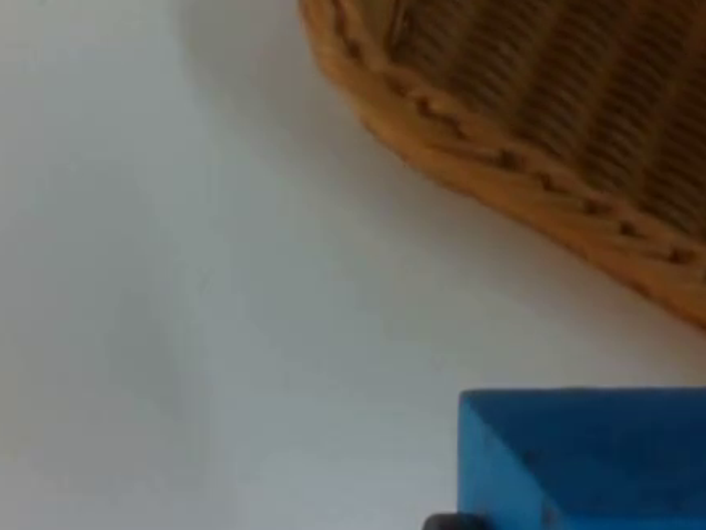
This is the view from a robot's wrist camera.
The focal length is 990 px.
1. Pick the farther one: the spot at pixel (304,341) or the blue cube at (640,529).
The spot at pixel (304,341)
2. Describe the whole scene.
A brown woven basket sits at the upper right on a plain, pale surface. A blue, boxy object is partly visible at the lower right, with a small dark item beside it at the bottom edge. The left side of the surface is empty.
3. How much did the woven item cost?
The photo gives no way to tell what it cost.
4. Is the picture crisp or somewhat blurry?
It is somewhat blurry, with soft detail.
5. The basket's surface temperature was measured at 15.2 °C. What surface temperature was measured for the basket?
The basket's surface temperature was measured at 15.2 °C.
